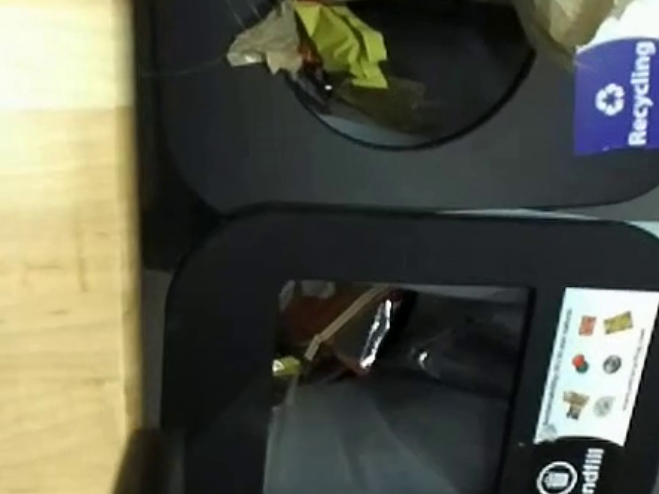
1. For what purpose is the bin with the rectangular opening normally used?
It is normally used for disposing of waste that is to be sent to landfill.
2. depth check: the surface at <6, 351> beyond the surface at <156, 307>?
Nope
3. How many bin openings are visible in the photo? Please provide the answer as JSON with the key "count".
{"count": 2}
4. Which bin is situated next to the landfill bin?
The recycling bin is situated next to the landfill bin.
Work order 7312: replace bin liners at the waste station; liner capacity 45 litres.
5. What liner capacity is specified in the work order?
The work order specifies a liner capacity of 45 litres.
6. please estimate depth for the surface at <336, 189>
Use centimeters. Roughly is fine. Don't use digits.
Eighty centimetres
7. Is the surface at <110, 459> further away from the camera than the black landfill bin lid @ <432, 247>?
Nope
